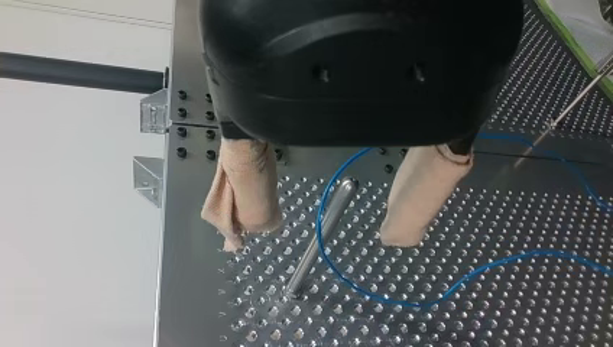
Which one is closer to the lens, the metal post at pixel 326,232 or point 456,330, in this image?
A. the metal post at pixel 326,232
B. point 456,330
A
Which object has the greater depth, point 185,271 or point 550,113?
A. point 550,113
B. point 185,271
A
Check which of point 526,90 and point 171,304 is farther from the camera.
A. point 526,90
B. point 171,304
A
